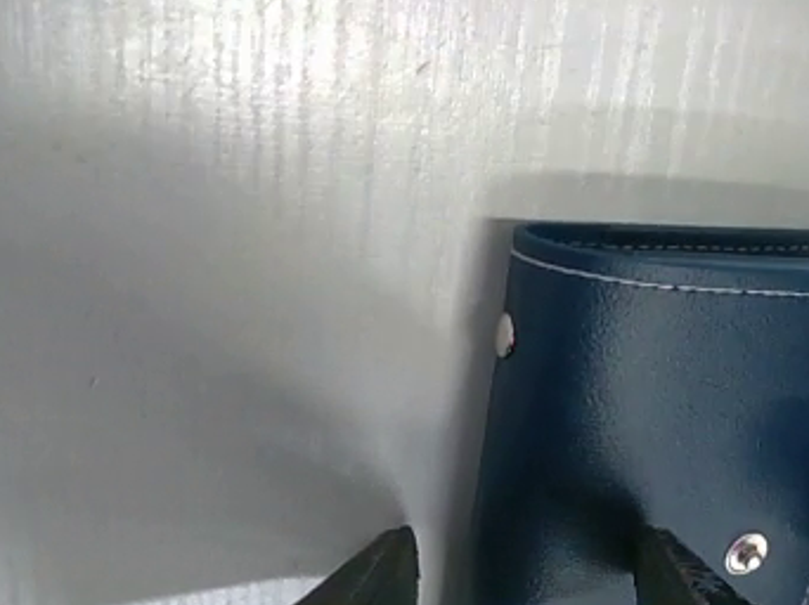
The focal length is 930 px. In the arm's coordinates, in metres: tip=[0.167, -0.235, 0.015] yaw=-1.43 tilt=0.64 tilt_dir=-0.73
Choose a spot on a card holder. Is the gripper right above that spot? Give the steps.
Card holder: pixel (696, 379)
Where the gripper would land: (521, 549)
Gap right in the image ≈ 0.026 m
Gap up in the image ≈ 0.027 m
Image right, in the arm's axes = (cos(yaw), sin(yaw)) = (cos(-1.43), sin(-1.43)) = (0.140, -0.990)
Image up, in the arm's axes = (-sin(yaw), cos(yaw)) = (0.990, 0.140)
Move = gap right * image right + gap up * image up = 0.026 * (0.140, -0.990) + 0.027 * (0.990, 0.140) = (0.030, -0.022) m
New position = tip + move = (0.167, -0.235) + (0.030, -0.022) = (0.197, -0.257) m
Distance to move = sqrt(0.030^2 + (-0.022)^2) = 0.037 m
Lined up (within 0.02 m)? 0.037 >= 0.02, so no
